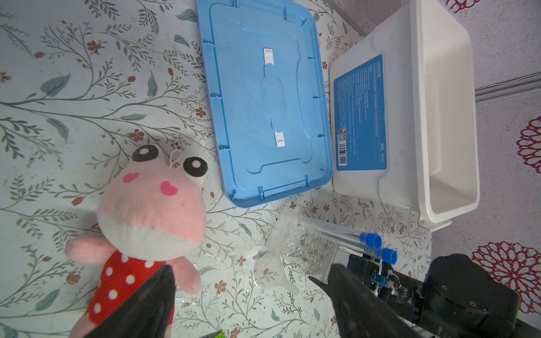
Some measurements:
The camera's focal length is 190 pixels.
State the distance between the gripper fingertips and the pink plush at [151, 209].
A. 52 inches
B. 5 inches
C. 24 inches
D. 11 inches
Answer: B.
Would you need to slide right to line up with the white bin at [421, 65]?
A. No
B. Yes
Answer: B.
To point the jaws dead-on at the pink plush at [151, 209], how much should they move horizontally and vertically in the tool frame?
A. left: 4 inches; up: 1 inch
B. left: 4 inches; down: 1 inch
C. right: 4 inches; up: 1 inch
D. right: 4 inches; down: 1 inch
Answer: B.
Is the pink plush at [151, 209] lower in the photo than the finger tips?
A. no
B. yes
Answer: A.
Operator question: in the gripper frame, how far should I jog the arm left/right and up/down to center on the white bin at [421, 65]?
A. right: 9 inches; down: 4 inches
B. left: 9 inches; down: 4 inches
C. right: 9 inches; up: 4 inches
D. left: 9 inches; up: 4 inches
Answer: C.
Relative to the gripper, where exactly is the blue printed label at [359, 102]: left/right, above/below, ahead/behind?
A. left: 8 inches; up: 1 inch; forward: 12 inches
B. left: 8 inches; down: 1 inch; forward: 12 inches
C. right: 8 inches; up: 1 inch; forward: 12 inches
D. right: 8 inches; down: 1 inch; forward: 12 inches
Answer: C.
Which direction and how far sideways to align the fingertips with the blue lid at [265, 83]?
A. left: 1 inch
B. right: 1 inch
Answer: B.
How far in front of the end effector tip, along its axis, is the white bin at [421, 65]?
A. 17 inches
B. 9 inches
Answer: B.
